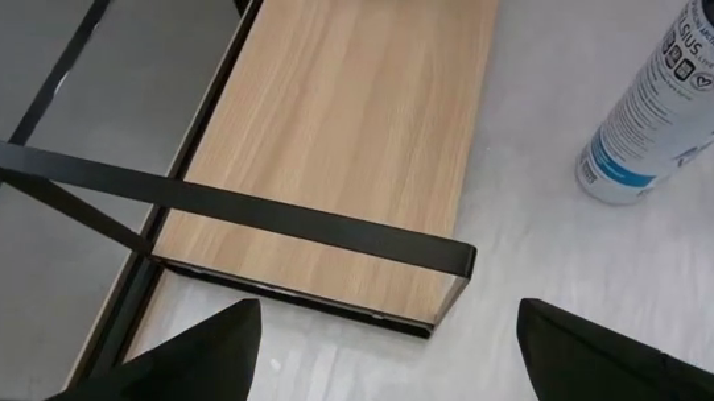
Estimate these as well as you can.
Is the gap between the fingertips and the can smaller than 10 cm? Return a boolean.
false

